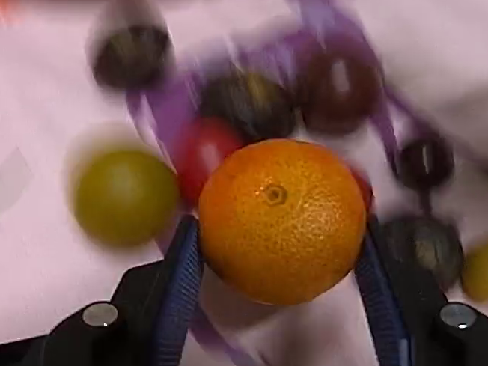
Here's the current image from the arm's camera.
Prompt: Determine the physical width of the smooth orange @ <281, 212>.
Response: roughly 4.2 cm

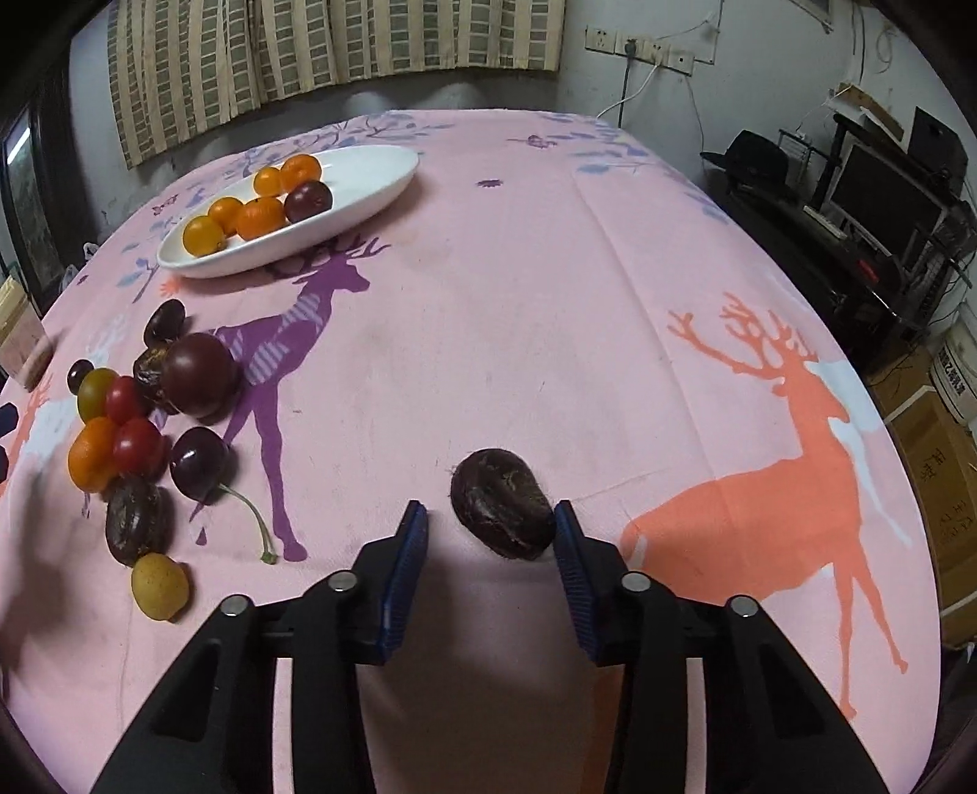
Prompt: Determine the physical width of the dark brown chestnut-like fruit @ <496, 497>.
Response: roughly 3.6 cm

